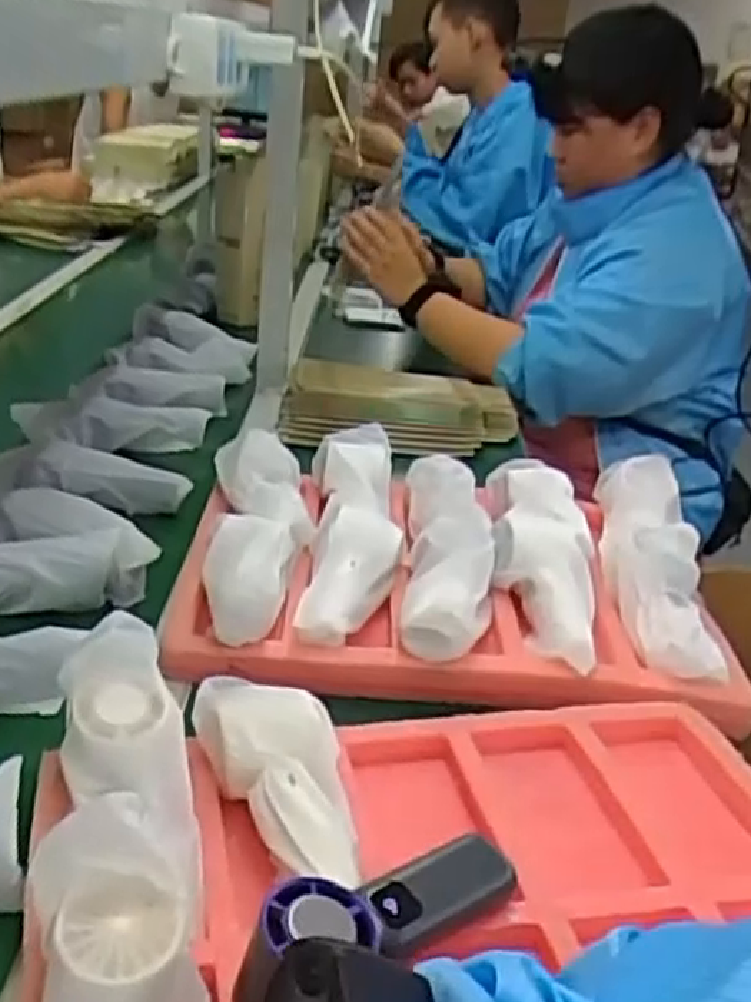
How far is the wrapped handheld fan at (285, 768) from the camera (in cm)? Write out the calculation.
Endpoints: (204, 680), (355, 886)
True size ≈ 14.5 cm
Size in pixels = √((355 − 204)² + (886 − 680)²) = 255 px
Focal length ≈ 1050 px
Distance = focal length × true size / size in pixels = 1050 × 14.5 / 255 = 59.7 cm
